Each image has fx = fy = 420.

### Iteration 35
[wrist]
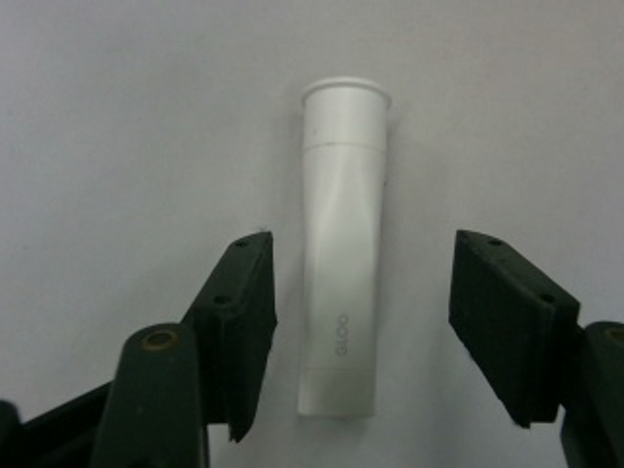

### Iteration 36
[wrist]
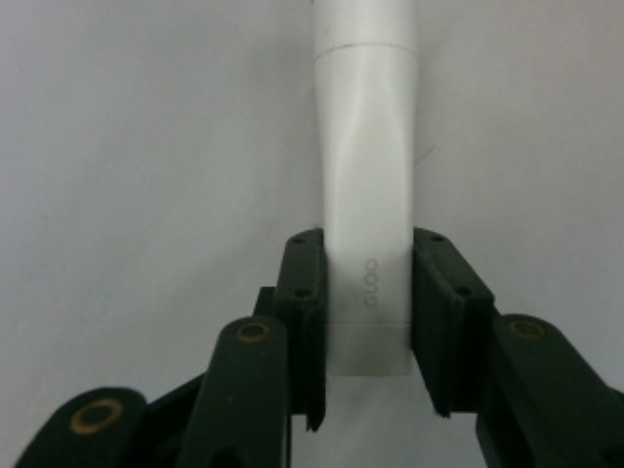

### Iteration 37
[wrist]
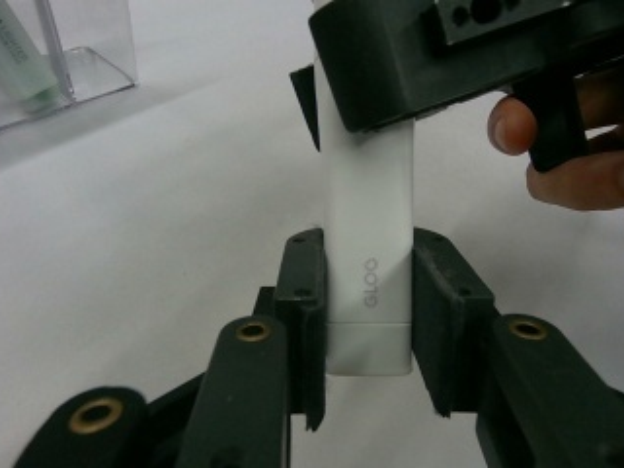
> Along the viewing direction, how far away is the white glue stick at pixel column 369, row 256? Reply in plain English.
Close to 3.1in.
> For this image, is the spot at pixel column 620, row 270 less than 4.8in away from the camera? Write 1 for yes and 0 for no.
0
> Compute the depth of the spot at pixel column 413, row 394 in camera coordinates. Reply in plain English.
Somewhere near 6.3in.
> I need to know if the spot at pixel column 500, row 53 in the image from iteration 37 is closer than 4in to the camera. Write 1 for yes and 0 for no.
1
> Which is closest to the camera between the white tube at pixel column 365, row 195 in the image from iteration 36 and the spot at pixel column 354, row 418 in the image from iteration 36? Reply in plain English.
The white tube at pixel column 365, row 195 in the image from iteration 36 sits closer.
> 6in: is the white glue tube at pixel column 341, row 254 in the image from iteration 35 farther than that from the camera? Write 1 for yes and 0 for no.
0
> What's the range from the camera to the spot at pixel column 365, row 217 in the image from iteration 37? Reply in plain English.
Roughly 3.1in from the viewpoint.
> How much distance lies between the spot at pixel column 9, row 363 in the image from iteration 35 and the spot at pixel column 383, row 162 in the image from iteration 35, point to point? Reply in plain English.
Best guess: 4.8in.
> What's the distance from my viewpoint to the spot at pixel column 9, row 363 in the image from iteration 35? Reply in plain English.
Maybe 4.8in.
